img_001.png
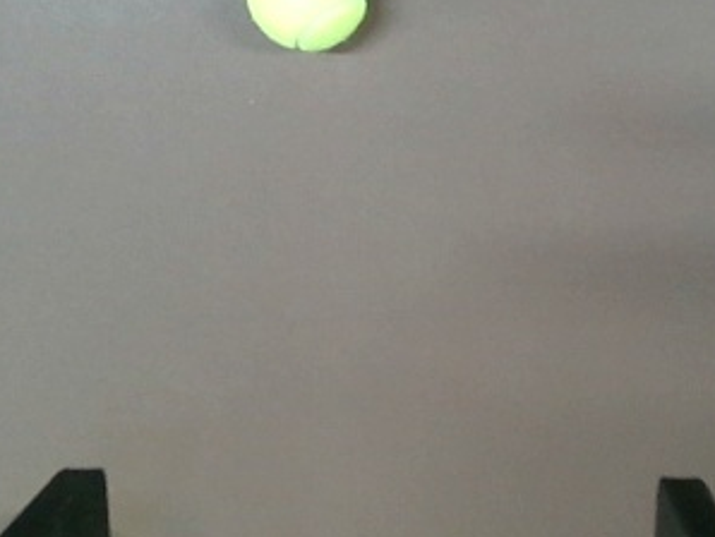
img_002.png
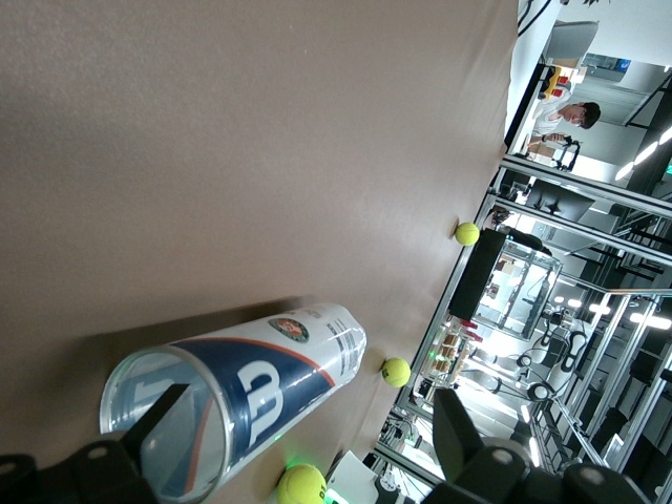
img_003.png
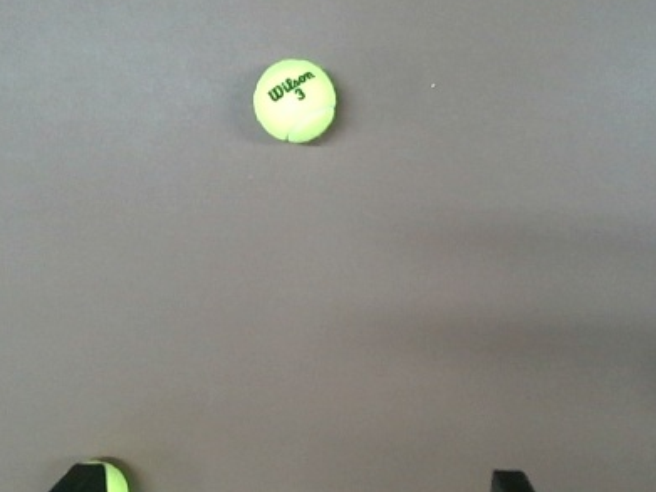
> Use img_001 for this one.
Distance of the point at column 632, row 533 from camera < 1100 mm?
yes
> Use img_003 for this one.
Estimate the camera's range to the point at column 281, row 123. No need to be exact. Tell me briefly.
539 mm, roughly.
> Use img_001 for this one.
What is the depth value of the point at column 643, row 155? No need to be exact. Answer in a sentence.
The point at column 643, row 155 sits about 565 mm away.
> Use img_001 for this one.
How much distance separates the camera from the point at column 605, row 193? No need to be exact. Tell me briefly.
Around 574 mm.
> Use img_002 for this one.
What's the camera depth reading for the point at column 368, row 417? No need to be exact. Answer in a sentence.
That's 1078 mm.
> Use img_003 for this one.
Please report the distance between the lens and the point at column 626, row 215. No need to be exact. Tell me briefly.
Approximately 597 mm.
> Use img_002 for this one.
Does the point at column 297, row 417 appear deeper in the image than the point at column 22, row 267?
yes
